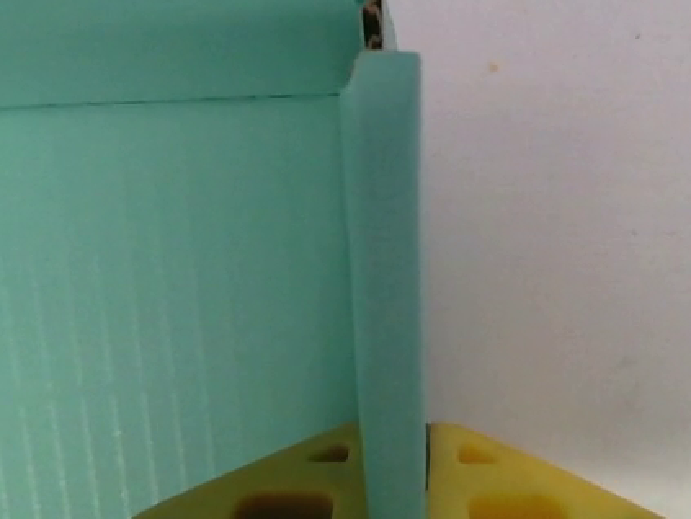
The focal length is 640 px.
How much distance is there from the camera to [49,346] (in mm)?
116

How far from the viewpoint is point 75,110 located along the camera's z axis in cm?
11.0

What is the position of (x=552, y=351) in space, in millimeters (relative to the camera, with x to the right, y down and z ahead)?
(34, 15, 103)

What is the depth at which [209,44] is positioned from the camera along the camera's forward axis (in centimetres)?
10.3

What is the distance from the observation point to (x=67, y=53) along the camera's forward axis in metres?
0.11

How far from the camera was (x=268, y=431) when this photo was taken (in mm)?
113

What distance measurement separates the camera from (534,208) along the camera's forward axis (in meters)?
0.10

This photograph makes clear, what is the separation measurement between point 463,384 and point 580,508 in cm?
4.1

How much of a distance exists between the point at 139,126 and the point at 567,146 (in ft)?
0.23

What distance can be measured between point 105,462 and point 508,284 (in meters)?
0.08

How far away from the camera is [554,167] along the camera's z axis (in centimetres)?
9.9

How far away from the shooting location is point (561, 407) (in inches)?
4.09

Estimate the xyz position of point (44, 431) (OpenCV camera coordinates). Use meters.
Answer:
(-0.052, 0.030, 0.119)

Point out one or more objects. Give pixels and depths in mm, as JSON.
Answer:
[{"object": "box floor", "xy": [95, 320], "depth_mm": 114}, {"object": "upright side wall", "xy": [383, 304], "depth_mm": 55}]

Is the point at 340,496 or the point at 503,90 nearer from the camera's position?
the point at 340,496
